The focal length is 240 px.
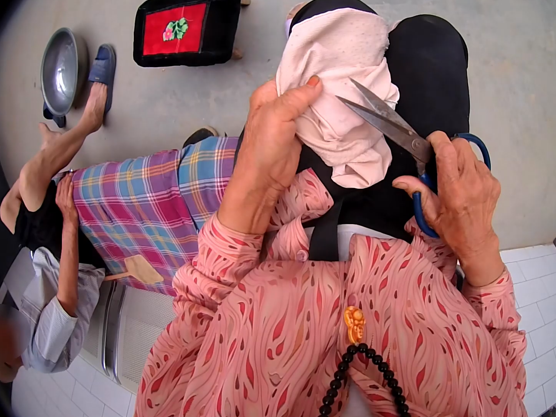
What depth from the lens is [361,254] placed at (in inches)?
7.36

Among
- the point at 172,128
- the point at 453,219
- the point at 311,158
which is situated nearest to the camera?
the point at 453,219

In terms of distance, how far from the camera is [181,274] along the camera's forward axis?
0.255 metres

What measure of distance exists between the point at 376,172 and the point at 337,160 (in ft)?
0.135

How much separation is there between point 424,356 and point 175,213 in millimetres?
483

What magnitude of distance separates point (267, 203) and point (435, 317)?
0.190 m

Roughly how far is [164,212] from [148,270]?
1.037ft

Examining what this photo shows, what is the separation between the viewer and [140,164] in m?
0.412

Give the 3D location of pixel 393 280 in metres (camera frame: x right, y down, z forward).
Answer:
(0.105, 0.067, 0.192)

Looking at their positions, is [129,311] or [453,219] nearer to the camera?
[453,219]

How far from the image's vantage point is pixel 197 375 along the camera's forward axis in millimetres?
140

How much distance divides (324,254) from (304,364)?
11.7 centimetres

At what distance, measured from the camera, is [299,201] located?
0.270 meters

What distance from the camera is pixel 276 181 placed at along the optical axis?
8.03 inches

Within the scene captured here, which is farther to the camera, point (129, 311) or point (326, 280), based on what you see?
point (129, 311)

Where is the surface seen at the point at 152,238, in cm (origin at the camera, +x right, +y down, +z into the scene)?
(-32.9, 7.5, 54.9)

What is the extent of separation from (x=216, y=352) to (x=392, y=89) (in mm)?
292

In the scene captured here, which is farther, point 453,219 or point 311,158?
point 311,158

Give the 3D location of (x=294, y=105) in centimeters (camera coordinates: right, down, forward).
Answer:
(1.1, -8.2, 17.6)

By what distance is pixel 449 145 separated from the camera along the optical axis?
0.535 feet

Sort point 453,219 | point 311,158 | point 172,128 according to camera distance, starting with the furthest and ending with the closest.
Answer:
1. point 172,128
2. point 311,158
3. point 453,219

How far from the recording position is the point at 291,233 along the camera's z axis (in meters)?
0.240

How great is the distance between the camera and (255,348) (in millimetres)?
146
